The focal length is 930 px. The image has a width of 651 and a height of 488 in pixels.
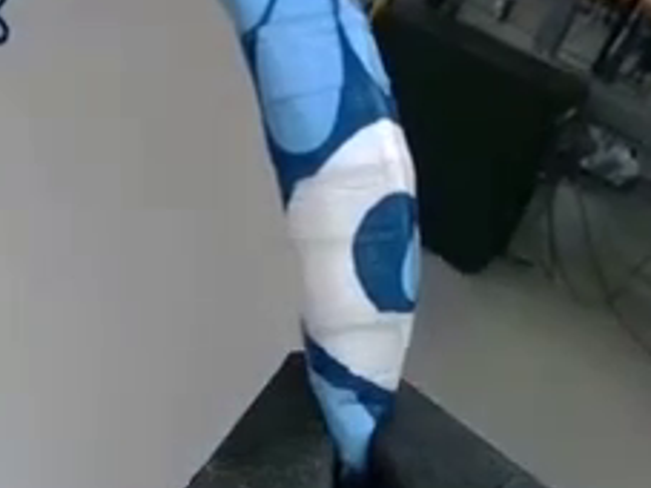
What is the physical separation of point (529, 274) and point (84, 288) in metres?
2.68

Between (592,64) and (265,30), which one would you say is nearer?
(265,30)

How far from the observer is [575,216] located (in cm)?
320.7

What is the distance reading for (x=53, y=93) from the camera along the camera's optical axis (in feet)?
0.49

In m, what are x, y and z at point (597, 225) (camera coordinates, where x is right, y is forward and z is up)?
(0.916, 3.229, 0.066)

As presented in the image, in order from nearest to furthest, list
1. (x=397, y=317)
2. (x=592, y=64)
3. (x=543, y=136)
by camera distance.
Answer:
(x=397, y=317), (x=543, y=136), (x=592, y=64)

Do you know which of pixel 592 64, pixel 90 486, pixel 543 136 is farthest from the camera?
pixel 592 64

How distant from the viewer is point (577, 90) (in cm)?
243.8

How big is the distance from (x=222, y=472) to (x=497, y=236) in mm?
2513

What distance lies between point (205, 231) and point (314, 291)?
0.06 metres

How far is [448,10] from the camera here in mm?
3568

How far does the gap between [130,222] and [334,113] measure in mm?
70

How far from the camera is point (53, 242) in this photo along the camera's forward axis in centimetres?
15.7

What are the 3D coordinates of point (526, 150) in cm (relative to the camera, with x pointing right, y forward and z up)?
(51.0, 242.8, 24.1)

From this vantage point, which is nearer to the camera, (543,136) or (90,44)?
(90,44)

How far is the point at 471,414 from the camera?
6.937 ft

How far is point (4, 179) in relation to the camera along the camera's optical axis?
0.518 ft

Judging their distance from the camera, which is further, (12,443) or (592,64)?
(592,64)

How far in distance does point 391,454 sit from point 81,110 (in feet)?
0.30

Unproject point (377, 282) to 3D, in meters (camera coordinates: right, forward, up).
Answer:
(0.005, 0.088, -0.004)

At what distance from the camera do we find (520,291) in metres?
2.66

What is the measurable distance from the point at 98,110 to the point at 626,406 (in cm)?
238.1

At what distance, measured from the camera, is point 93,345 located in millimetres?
156
